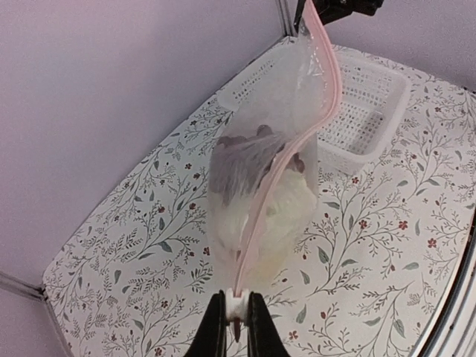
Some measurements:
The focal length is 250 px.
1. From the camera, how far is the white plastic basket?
489 mm
